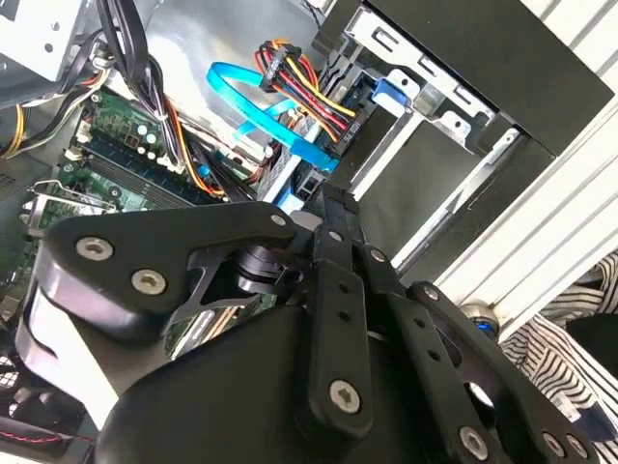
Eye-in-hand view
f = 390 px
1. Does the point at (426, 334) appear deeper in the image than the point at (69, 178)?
Nope
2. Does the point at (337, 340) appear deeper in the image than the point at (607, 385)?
Nope
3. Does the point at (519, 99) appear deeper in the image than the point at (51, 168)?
Nope
